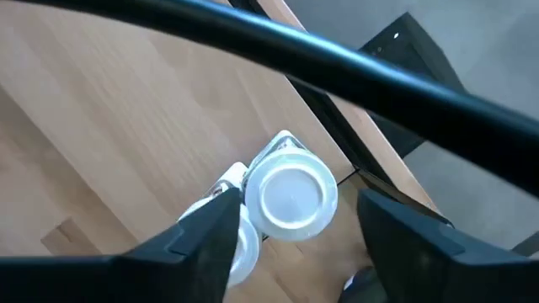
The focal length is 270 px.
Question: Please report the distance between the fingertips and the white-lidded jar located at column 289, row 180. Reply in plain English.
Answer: Distance from the fingertips to the white-lidded jar located at column 289, row 180: 0.026 metres.

